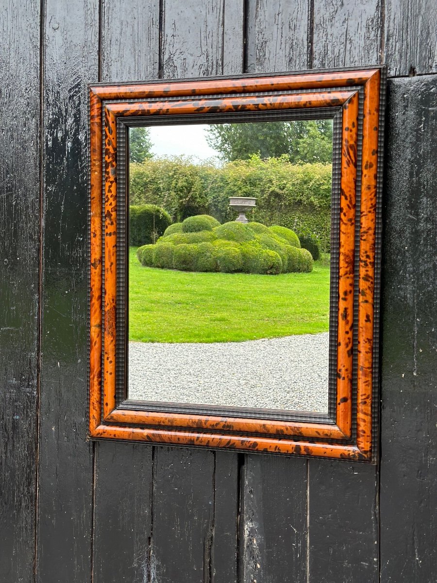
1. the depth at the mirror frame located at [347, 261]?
Close to 1.82 metres.
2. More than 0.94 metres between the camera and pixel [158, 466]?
Yes.
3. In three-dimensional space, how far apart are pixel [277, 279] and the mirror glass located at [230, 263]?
That's roughly 0.12 metres.
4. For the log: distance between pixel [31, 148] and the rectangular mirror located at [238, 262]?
0.62 metres
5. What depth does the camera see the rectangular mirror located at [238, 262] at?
Somewhere near 1.90 metres.
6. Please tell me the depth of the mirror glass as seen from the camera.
Depth: 1.91 metres.
